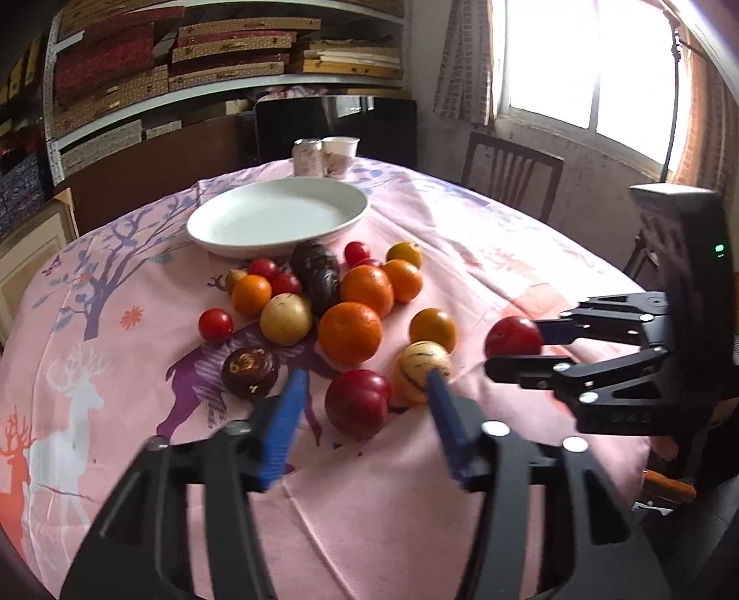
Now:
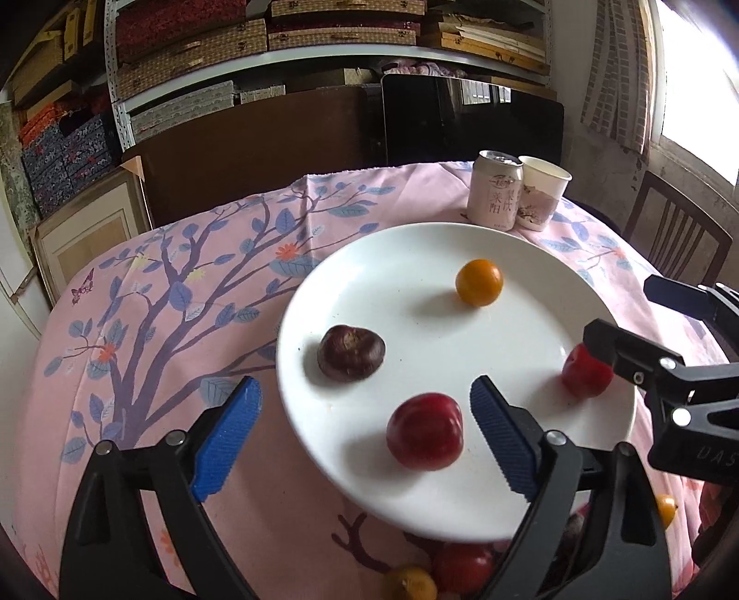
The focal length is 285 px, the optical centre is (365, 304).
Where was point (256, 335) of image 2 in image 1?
[175, 241]
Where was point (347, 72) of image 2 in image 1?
[228, 104]
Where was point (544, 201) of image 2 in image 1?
[340, 159]
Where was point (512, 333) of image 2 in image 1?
[302, 213]
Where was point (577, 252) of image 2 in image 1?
[366, 182]
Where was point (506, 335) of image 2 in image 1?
[298, 214]
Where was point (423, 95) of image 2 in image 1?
[289, 114]
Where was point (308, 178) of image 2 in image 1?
[200, 182]
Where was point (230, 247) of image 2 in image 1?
[156, 219]
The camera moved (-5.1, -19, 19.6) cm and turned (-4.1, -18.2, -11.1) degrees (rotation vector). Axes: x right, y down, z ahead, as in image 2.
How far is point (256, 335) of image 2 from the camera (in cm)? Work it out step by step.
In image 1: (175, 241)
Lens distortion: too large to triangulate
Depth ≈ 21.7 cm
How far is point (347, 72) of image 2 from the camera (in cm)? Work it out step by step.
In image 1: (228, 104)
Lens distortion: too large to triangulate
Depth ≈ 78.2 cm
